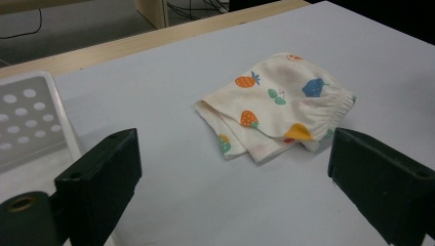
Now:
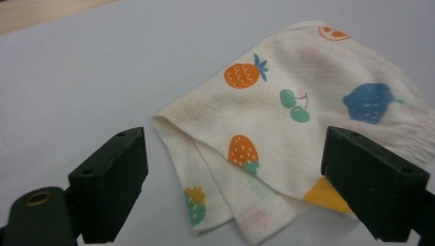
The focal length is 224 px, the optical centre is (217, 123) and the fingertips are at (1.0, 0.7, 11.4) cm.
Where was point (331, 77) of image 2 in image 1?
[295, 79]
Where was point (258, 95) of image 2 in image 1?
[255, 91]
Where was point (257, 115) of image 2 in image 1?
[255, 101]
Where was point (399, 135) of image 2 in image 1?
[328, 100]
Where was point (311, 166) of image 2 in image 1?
[287, 122]
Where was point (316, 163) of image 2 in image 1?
[290, 121]
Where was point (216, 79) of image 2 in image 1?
[232, 83]
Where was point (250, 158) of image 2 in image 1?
[253, 120]
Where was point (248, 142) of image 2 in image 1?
[252, 113]
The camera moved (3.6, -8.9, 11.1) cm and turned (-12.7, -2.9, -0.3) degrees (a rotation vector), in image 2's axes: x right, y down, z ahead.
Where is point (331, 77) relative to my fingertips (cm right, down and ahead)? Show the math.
Same point in image 1: (295, 79)
Lens distortion: small
With the camera's turn undone = (295, 79) rotated by (12.7, 2.9, 0.3) degrees = (315, 23)
Shift in y = 23 - 77 = -54 px
Pixels from centre = 23 - 123 = -100 px
Depth = (focal length * move down - pixels from centre * move ahead) / shift = (224 * (-8.9) - (-100) * 11.1) / (-54) = (-1993.6 - (-1110)) / (-54) = -883.6 / (-54) = 16.4 cm
Right of the camera = (x - centre x) * depth / focal length = (331 - 217) * 16.4 / 224 = 8.3 cm
Down from the camera = (y - centre y) * depth / focal length = (77 - 123) * 16.4 / 224 = -3.4 cm
Offset = (right, down, depth) - fingertips = (8.3, -3.4, 16.4) - (1.0, 0.7, 11.4) = (7.3, -4.1, 5.0) cm
Is that point where the fingertips would close? no
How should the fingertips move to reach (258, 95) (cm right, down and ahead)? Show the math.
Same point in image 1: (255, 91)
Lens distortion: small
With the camera's turn undone = (255, 91) rotated by (12.7, 2.9, 0.3) degrees = (270, 37)
Shift in y = 37 - 95 = -58 px
Pixels from centre = 37 - 123 = -86 px
Depth = (focal length * move down - pixels from centre * move ahead) / shift = (224 * (-8.9) - (-86) * 11.1) / (-58) = (-1993.6 - (-954.6)) / (-58) = -1039 / (-58) = 17.9 cm
Right of the camera = (x - centre x) * depth / focal length = (258 - 217) * 17.9 / 224 = 3.3 cm
Down from the camera = (y - centre y) * depth / focal length = (95 - 123) * 17.9 / 224 = -2.2 cm
Offset = (right, down, depth) - fingertips = (3.3, -2.2, 17.9) - (1.0, 0.7, 11.4) = (2.3, -2.9, 6.5) cm
Is that point where the fingertips would close? no
